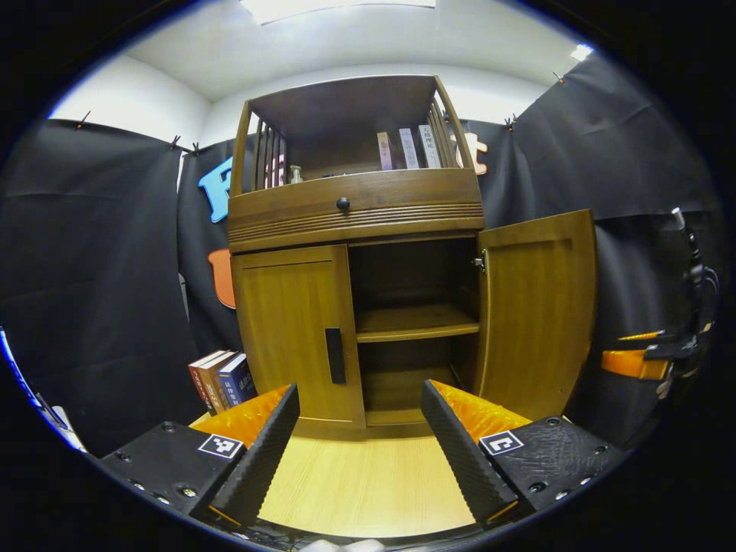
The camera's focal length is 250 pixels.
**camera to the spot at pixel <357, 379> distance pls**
I'd say 48.7 cm.

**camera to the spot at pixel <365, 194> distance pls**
I'd say 45.6 cm.

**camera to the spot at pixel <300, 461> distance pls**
I'd say 43.3 cm.

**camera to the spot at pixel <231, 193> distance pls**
I'd say 48.3 cm.

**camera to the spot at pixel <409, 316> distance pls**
I'd say 64.3 cm.

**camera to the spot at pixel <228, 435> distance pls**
I'd say 7.2 cm.

